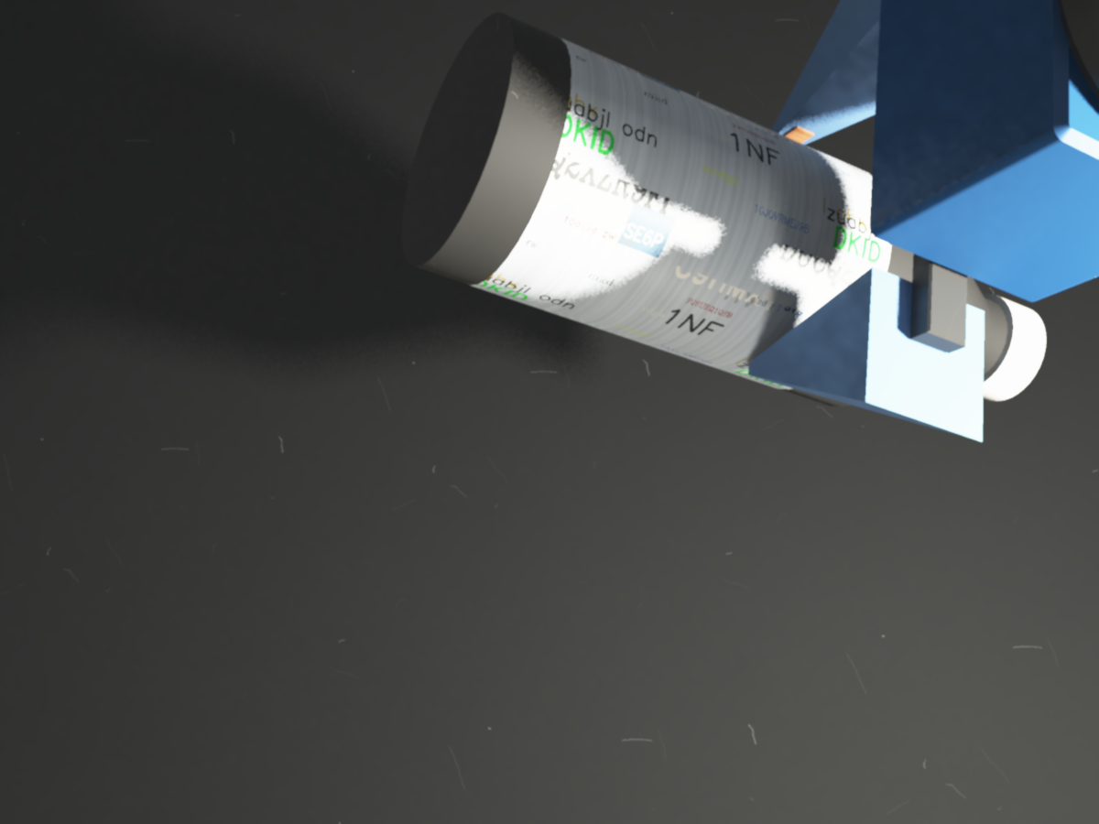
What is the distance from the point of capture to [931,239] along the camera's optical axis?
254 mm

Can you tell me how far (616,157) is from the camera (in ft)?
0.932

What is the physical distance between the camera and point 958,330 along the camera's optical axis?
0.264 m

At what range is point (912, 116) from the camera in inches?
9.96

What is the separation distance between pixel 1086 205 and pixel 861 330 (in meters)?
0.051

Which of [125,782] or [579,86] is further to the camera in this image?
[125,782]

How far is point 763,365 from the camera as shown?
1.030 feet

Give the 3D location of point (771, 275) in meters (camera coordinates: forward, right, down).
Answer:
(0.305, 0.055, -0.034)

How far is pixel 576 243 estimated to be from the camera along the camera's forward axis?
0.288 m

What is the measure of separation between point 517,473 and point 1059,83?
1.319ft

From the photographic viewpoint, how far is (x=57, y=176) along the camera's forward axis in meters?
0.662

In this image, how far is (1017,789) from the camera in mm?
540

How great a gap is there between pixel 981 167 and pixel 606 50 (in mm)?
494

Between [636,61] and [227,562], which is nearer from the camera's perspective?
[227,562]

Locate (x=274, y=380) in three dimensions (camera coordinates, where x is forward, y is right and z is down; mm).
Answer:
(615, -138, -16)

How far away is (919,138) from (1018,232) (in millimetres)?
27

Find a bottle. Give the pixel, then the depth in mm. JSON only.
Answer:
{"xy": [649, 210], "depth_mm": 289}

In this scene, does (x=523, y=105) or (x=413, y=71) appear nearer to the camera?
(x=523, y=105)
